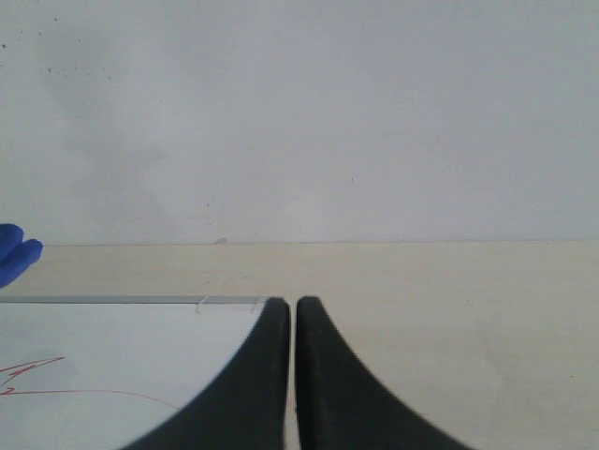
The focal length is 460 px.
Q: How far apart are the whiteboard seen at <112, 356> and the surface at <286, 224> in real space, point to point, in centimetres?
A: 31.1 cm
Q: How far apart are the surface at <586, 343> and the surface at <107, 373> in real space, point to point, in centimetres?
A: 46.1 cm
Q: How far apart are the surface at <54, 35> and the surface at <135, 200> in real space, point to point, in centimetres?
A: 24.8 cm
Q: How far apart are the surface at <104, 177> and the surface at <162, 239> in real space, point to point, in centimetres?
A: 12.7 cm
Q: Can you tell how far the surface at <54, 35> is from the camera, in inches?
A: 24.8 in
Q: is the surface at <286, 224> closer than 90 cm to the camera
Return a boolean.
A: true
